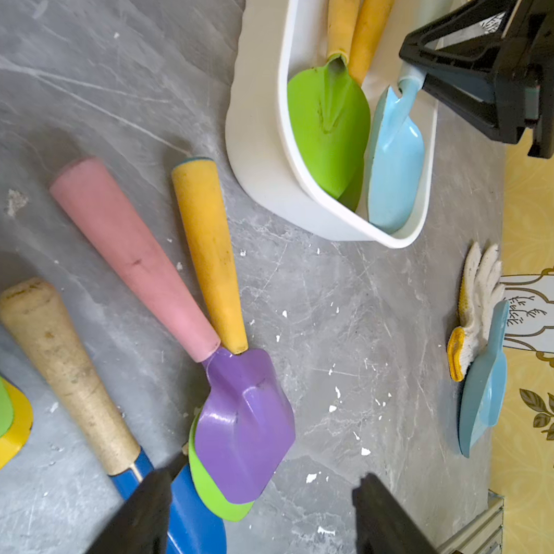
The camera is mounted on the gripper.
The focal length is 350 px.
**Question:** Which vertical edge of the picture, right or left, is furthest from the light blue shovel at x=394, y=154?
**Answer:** left

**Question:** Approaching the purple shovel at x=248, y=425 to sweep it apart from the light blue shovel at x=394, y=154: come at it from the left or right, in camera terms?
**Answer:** right

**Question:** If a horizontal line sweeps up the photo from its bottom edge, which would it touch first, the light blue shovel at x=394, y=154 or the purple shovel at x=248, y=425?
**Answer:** the purple shovel

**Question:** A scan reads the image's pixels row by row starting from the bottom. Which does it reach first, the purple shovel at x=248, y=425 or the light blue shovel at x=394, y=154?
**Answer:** the purple shovel

